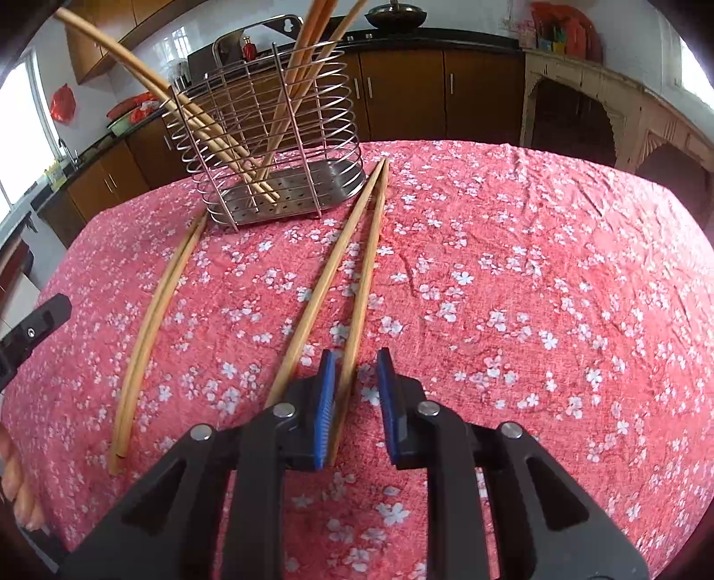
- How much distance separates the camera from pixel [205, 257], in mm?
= 205
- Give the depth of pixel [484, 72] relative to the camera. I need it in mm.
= 853
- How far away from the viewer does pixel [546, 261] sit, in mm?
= 157
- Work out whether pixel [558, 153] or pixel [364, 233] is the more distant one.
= pixel [558, 153]
